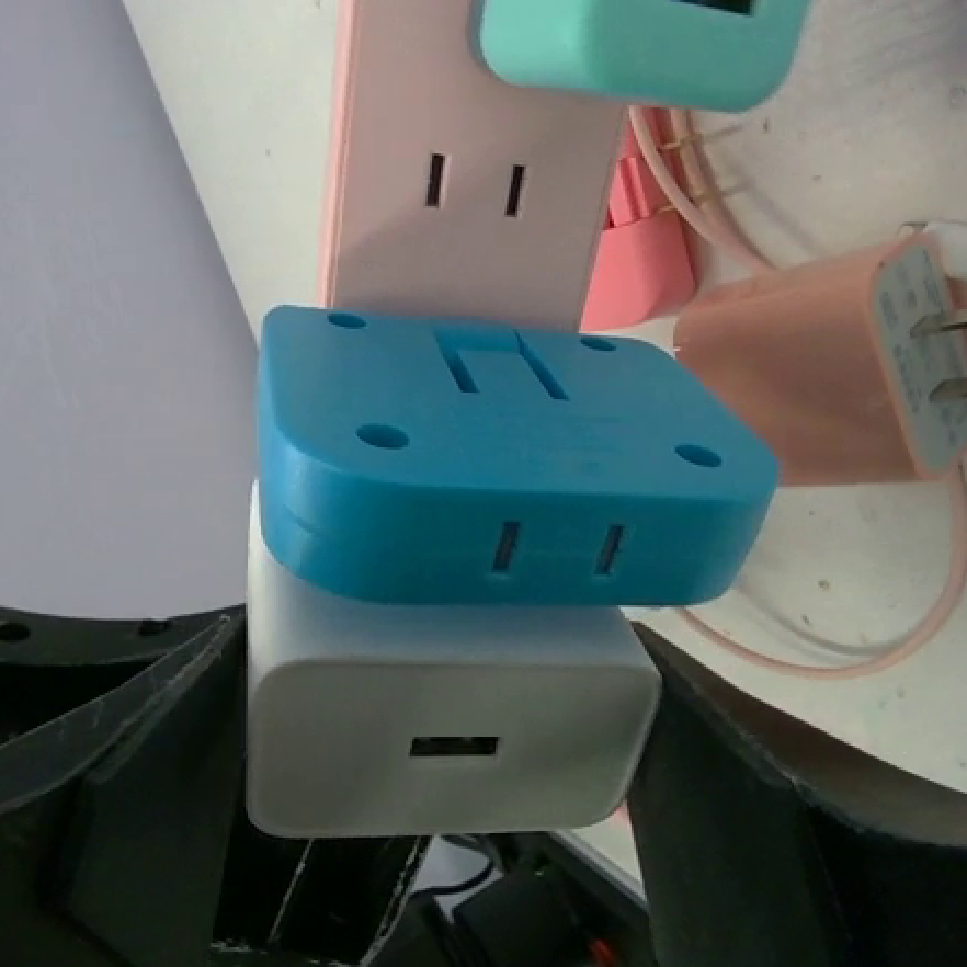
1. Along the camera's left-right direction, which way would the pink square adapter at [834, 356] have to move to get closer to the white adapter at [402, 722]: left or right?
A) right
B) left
B) left
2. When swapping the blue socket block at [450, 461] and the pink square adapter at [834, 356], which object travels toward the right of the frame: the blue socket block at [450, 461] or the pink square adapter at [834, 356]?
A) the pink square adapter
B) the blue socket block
B) the blue socket block
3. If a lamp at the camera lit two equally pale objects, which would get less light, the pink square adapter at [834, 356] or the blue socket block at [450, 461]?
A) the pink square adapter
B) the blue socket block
A) the pink square adapter
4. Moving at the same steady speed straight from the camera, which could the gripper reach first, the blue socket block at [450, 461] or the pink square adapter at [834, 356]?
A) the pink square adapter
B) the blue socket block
B) the blue socket block
